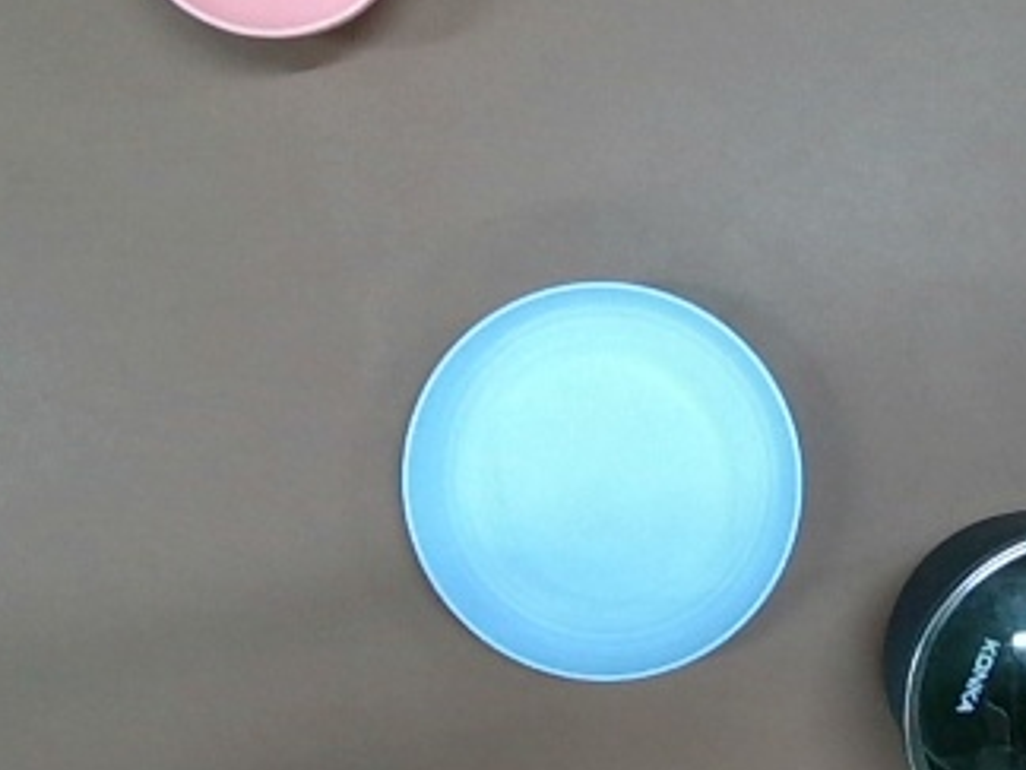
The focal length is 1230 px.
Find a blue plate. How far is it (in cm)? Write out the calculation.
Pixel: (603, 476)
Edge pixels: (400, 483), (802, 483)
Size in pixels = 802 - 400 = 402 px
Real size ≈ 20.2 cm
Depth = focal length · real size / size in pixels = 1230 · 20.2 / 402 = 61.8 cm
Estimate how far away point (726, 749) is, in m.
0.656
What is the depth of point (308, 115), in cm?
60.5
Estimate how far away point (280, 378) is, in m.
0.625
